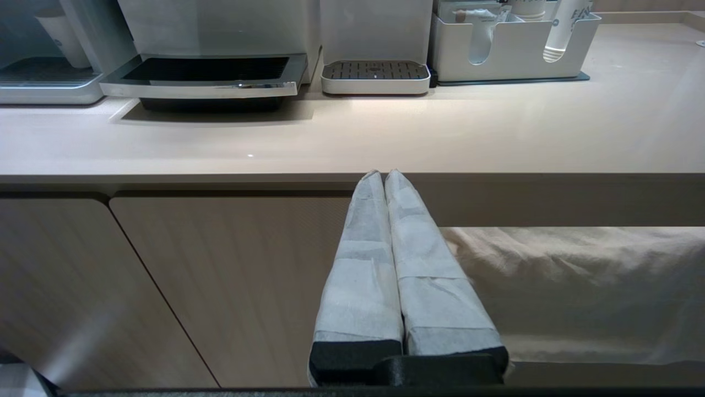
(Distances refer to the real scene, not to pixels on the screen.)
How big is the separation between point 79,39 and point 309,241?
0.514 metres

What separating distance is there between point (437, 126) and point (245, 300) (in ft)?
1.440

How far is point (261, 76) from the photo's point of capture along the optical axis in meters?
0.551

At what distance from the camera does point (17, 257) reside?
0.576m

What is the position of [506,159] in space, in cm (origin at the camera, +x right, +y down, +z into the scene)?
(20.5, -5.8, 47.4)

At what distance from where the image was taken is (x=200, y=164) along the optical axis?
47.2 cm

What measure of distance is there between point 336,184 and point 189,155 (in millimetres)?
209

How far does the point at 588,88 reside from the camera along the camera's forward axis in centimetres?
64.6

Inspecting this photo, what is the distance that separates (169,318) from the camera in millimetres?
684

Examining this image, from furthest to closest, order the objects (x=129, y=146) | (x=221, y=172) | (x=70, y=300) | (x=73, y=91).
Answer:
(x=70, y=300)
(x=73, y=91)
(x=129, y=146)
(x=221, y=172)

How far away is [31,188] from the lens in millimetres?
488

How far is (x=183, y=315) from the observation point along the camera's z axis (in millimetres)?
672

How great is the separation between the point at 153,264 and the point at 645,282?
0.964 m

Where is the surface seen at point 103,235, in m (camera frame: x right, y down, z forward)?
(-0.372, 0.048, 0.532)

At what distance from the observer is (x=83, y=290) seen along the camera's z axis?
0.636m

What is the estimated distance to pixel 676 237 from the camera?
0.752 meters

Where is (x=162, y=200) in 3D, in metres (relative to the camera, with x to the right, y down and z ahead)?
(-0.256, -0.003, 0.480)

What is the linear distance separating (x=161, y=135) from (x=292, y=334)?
0.437m

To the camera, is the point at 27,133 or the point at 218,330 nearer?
the point at 27,133

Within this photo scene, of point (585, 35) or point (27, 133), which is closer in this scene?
point (27, 133)

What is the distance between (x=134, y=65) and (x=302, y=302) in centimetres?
49.4

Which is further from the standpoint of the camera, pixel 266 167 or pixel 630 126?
pixel 630 126

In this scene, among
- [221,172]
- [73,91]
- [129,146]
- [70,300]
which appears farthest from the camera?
[70,300]
